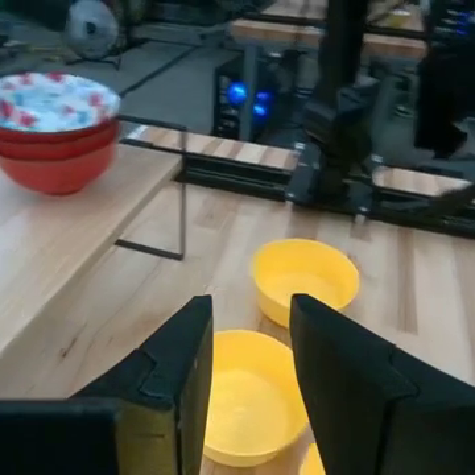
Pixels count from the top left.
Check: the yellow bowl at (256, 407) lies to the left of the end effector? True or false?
false
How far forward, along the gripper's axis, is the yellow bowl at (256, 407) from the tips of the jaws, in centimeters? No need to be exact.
21cm
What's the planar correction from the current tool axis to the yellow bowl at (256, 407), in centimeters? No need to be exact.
right 3cm, down 22cm
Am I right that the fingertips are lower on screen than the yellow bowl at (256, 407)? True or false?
false
